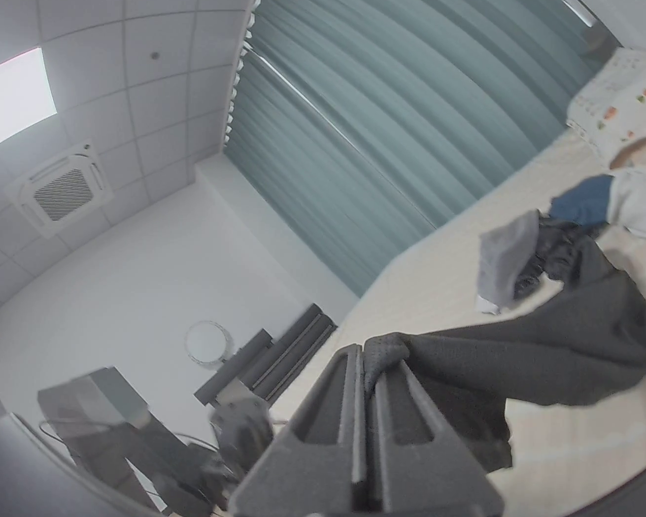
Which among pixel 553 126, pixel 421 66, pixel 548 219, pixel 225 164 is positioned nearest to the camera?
pixel 548 219

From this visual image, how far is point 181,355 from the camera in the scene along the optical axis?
2.736m

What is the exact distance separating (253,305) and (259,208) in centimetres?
124.7

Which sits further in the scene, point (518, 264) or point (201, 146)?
point (201, 146)

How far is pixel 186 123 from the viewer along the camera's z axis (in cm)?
246.9

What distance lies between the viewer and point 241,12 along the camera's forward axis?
164.9 cm

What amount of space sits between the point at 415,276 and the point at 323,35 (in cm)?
184.8

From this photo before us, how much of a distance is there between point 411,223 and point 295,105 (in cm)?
150.5

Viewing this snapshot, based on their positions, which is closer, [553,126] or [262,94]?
[553,126]

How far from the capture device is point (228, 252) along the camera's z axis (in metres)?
3.329

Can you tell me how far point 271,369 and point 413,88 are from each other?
2896 millimetres

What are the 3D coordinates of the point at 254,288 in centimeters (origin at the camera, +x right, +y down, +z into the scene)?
(-87.7, 39.4, 329.4)

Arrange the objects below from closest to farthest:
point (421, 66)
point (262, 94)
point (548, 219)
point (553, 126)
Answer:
1. point (548, 219)
2. point (553, 126)
3. point (421, 66)
4. point (262, 94)

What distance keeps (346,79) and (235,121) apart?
176.5 centimetres

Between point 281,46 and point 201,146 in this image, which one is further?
point 201,146

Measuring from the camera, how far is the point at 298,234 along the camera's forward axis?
336.8cm

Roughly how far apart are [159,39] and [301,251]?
2707 millimetres

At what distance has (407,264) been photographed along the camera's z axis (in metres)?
1.570

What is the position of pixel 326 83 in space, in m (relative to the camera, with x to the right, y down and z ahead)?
(-0.006, -1.389, 1.756)

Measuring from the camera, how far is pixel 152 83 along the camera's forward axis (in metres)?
1.727

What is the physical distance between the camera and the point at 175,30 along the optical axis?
1.429 metres

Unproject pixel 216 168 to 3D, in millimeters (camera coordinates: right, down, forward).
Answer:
(-1497, -1181, 3269)

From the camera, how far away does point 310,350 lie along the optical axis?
291.5cm
